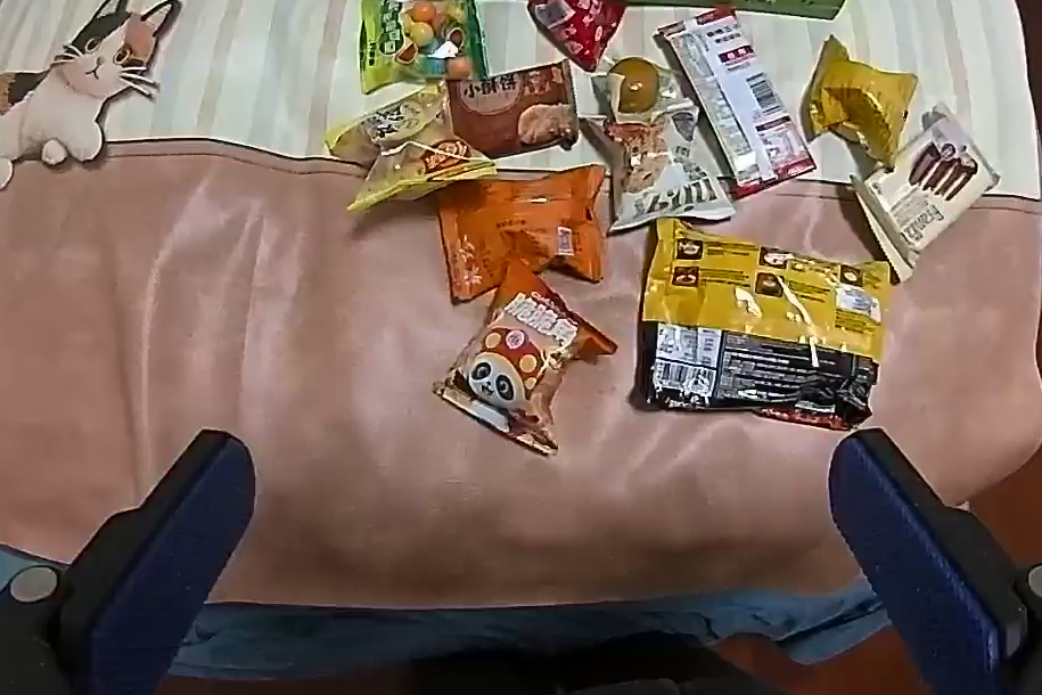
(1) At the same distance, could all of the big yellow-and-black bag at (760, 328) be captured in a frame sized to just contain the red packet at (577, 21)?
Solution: no
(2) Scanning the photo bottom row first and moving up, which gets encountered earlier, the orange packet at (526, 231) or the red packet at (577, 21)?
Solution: the orange packet
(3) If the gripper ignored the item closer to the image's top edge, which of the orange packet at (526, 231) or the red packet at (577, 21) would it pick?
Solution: the orange packet
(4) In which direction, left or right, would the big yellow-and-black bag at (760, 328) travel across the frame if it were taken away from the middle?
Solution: right
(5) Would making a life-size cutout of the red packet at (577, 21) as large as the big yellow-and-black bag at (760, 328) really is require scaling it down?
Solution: no
